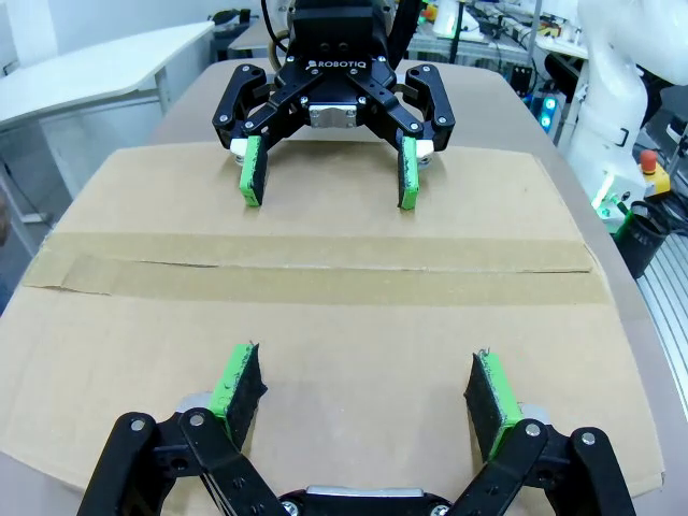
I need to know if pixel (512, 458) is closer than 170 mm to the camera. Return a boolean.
True
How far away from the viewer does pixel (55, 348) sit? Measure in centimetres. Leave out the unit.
15.5
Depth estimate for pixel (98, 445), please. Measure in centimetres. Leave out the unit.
12.6
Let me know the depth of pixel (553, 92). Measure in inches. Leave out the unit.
83.3
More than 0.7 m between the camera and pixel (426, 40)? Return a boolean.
True
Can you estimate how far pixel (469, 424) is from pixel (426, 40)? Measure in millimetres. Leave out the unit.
1852
